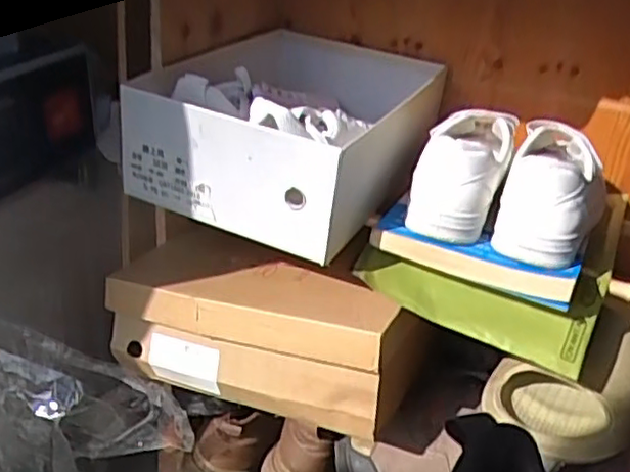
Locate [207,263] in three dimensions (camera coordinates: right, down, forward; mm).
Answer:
(-103, 26, 641)

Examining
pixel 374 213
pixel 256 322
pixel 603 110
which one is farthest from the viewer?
pixel 603 110

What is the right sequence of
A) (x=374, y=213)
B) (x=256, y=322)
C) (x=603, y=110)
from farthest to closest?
1. (x=603, y=110)
2. (x=374, y=213)
3. (x=256, y=322)

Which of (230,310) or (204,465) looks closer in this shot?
(230,310)

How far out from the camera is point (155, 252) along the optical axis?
659mm

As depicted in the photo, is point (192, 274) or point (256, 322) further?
point (192, 274)

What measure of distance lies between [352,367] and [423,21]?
33.3 centimetres

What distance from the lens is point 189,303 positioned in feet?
1.846

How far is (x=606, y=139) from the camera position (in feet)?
2.228

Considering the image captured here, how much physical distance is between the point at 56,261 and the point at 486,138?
1.461 feet

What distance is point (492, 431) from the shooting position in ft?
0.954

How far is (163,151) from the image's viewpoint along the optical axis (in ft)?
1.749

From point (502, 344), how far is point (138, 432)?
0.349 metres

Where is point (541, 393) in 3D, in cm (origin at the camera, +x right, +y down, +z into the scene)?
(19.8, 13.8, 58.8)

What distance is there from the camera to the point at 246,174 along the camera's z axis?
515 mm

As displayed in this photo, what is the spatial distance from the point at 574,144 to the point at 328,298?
0.784 ft

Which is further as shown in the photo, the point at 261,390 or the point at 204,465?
the point at 204,465

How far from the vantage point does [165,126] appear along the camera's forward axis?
51.5cm

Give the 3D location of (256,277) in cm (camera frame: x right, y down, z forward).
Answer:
(-5.3, 3.7, 60.5)

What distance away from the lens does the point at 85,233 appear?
27.91 inches

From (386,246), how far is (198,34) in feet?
0.801

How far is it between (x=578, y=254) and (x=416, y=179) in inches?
5.60

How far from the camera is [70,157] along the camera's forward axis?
2.190 feet
